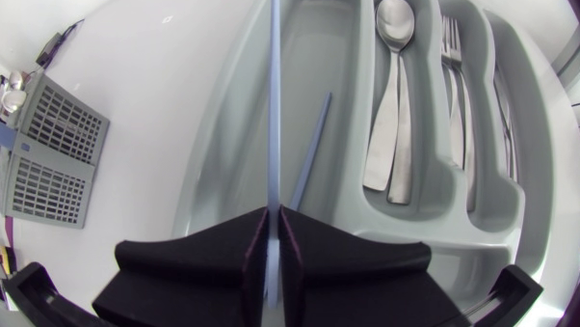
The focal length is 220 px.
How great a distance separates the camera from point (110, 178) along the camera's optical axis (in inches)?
6.97

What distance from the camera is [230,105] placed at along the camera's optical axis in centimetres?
12.9

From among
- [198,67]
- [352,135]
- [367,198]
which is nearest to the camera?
[352,135]

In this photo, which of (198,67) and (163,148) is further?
(198,67)

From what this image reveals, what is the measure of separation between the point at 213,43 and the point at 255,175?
160 millimetres

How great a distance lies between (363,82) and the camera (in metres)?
0.110

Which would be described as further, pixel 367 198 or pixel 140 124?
pixel 140 124

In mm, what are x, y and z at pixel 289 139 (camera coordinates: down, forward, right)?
(-18, 161, 0)

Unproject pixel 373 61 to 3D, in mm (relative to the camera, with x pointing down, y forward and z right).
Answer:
(-59, 113, 50)

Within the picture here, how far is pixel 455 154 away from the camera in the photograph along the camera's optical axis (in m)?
0.137

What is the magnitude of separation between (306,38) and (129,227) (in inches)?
9.80

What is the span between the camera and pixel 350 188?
0.330 ft

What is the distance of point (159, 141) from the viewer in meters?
0.179

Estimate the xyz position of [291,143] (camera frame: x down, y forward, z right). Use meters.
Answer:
(-0.015, 0.160, 0.001)

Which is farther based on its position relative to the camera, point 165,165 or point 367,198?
point 165,165

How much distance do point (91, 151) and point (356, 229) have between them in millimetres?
270

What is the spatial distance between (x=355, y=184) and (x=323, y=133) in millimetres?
67

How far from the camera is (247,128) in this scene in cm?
15.6

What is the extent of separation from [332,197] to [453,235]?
0.236ft

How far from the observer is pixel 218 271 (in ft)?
0.117

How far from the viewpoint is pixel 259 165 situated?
0.517 ft

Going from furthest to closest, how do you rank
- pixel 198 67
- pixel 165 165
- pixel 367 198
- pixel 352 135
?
pixel 198 67, pixel 165 165, pixel 367 198, pixel 352 135

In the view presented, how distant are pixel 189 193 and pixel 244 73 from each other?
0.276ft
